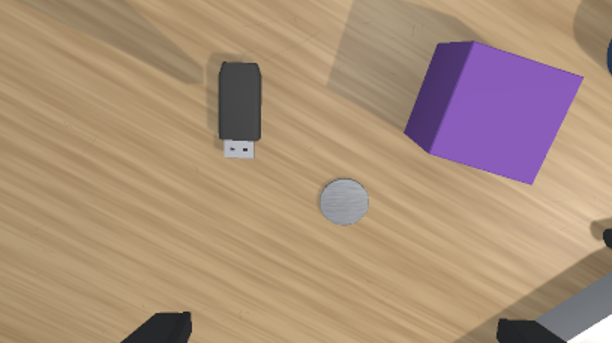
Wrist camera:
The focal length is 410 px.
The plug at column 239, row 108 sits 19 cm from the camera.
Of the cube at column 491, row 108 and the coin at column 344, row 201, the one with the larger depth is the coin.
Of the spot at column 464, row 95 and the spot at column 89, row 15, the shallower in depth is the spot at column 464, row 95.
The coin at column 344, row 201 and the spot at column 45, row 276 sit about 17 cm from each other.
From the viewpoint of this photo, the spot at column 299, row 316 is 23 cm away.
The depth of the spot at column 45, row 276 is 23 cm.
